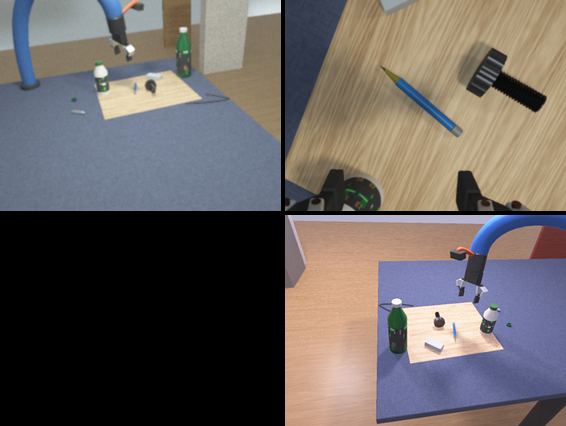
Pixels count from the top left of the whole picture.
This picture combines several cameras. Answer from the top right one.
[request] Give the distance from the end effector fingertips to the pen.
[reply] Approximately 14.7 centimetres.
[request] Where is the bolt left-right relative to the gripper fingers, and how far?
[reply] 10.0 centimetres right.
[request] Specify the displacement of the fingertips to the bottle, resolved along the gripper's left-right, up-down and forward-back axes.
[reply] 3.9 centimetres left, 7.2 centimetres down and 8.8 centimetres forward.
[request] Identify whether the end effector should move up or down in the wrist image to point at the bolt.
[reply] Up.
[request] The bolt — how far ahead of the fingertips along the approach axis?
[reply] Approximately 11.8 centimetres.
